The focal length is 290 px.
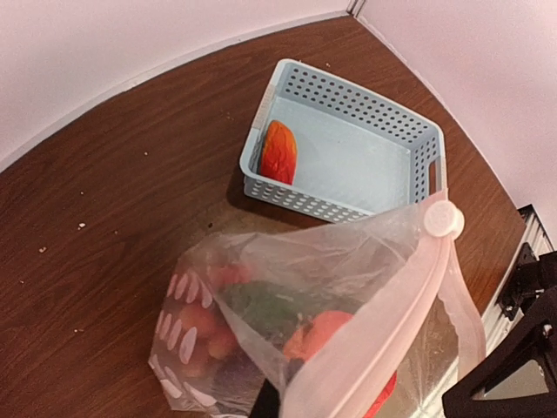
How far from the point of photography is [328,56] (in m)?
0.543

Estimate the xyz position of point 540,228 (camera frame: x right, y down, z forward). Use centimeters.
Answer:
(67.9, 2.8, 57.8)

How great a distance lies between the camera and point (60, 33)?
0.259 metres

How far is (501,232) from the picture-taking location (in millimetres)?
523

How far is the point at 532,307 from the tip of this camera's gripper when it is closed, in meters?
0.120

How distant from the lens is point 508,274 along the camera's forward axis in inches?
19.53

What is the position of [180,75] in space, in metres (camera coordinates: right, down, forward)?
(-0.183, -0.246, 0.442)

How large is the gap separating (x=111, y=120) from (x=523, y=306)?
2.826ft

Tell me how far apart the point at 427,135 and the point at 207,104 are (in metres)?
0.376

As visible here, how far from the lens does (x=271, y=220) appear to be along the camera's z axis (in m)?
0.403

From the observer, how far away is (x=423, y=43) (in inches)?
22.68

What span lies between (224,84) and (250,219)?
24.5cm

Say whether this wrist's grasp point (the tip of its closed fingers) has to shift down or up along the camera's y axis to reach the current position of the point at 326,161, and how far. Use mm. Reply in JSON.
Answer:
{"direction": "up", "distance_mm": 142}

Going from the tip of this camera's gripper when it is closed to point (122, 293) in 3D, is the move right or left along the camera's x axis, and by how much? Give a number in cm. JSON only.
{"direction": "left", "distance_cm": 21.0}

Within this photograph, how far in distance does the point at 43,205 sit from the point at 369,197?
1.639 feet

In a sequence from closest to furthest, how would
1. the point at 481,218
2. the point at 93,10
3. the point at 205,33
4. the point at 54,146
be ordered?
the point at 93,10
the point at 54,146
the point at 205,33
the point at 481,218

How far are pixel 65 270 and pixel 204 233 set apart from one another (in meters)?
0.204

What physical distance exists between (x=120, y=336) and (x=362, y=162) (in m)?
0.442

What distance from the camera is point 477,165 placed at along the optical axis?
564mm

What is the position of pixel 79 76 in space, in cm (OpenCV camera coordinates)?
(-32.3, -22.1, 34.2)

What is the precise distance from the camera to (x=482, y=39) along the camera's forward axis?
455 mm

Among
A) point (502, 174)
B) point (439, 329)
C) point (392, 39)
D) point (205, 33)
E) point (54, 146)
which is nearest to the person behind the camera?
point (54, 146)

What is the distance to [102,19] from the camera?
0.958ft

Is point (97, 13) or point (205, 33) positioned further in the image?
point (205, 33)

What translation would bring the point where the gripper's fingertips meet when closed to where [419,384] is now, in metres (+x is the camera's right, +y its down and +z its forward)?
(0.210, 0.210, 0.286)

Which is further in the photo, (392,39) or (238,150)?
(392,39)

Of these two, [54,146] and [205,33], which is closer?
[54,146]
